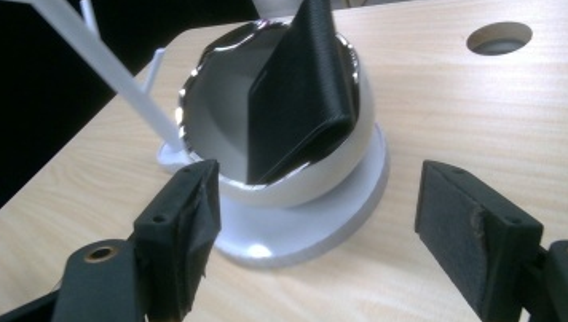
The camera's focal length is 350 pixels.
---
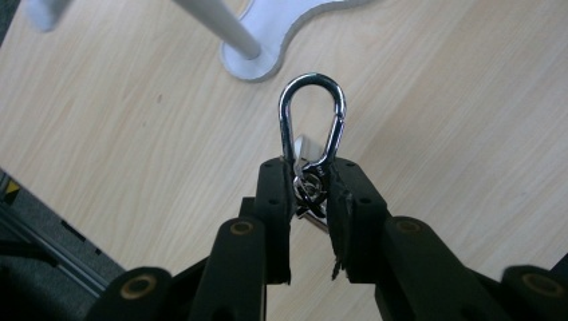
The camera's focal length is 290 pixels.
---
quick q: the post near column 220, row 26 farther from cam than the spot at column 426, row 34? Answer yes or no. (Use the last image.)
No.
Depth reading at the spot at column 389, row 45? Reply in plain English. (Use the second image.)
I'd say 26 centimetres.
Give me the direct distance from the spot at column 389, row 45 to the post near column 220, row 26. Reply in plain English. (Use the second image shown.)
approx 15 centimetres
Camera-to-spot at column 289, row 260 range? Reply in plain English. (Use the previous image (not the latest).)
It's about 24 centimetres away.
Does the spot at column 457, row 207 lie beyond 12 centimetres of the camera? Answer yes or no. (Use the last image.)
Yes.
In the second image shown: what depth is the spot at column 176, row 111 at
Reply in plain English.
About 30 centimetres from the camera.
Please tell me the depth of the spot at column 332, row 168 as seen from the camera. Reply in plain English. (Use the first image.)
Close to 21 centimetres.
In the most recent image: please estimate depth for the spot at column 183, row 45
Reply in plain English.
Close to 30 centimetres.
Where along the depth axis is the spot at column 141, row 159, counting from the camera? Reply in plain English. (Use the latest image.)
32 centimetres, roughly.
